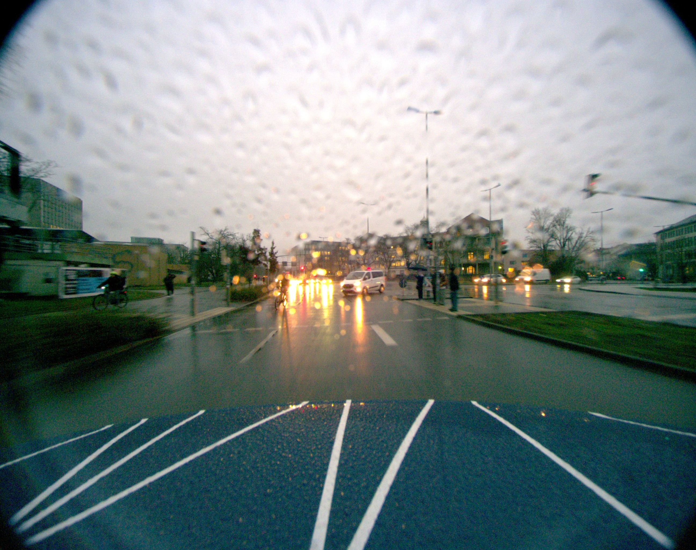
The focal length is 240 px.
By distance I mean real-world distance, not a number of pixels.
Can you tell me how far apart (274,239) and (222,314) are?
22.0 metres

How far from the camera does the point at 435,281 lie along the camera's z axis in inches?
492

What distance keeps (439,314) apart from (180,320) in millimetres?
10277

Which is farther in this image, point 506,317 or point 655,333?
point 506,317

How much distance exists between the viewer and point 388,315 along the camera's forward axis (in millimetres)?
10079

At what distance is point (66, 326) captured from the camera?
202 inches

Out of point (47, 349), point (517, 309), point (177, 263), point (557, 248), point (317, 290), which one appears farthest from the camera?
point (177, 263)

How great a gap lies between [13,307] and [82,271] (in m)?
3.65

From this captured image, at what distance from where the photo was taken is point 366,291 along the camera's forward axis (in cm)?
1956

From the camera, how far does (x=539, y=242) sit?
73.5 m

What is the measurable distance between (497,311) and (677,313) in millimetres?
5736

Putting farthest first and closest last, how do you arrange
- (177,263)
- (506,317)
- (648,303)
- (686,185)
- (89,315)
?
(177,263)
(686,185)
(648,303)
(506,317)
(89,315)

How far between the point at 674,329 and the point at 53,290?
1051 inches

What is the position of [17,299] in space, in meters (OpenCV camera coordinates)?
(-17.46, 1.16, 12.84)

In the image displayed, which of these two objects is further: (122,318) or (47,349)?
(122,318)

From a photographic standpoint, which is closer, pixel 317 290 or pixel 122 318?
pixel 122 318

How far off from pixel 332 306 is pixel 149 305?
33.0 feet

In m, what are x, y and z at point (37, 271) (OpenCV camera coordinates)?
(-17.75, -0.34, 13.90)

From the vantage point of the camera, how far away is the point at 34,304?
11897mm

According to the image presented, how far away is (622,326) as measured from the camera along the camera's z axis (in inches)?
253

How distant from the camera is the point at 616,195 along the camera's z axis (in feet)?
41.7

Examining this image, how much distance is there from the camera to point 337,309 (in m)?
12.5

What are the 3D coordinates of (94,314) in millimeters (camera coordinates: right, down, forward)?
(-6193, 901, 5947)
